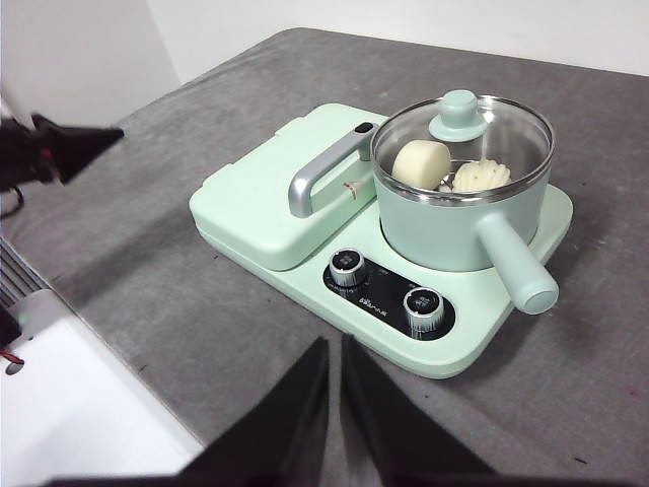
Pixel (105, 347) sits 0.498 m from the camera.
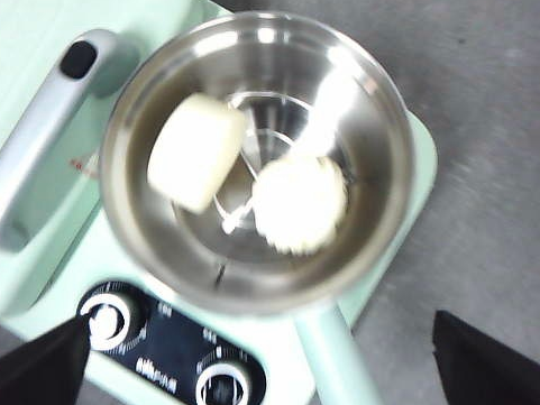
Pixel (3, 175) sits 0.264 m from the camera.
